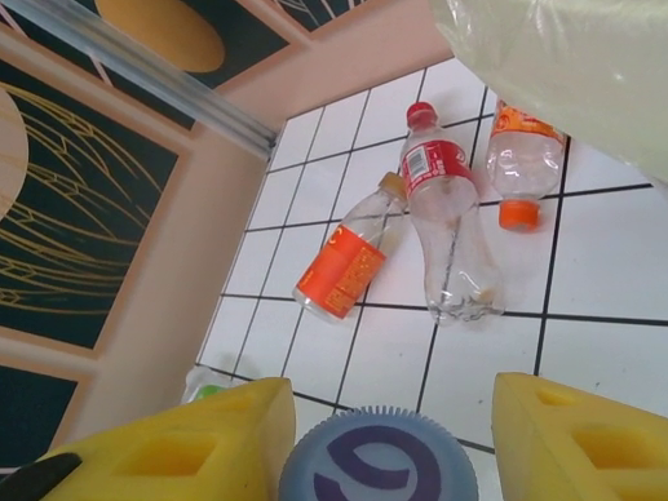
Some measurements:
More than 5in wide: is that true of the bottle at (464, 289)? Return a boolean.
false

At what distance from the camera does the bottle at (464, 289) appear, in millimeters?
Around 415mm.

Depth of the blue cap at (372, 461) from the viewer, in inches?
Roughly 3in.

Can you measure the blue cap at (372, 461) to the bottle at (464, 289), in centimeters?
Straight line: 34cm.

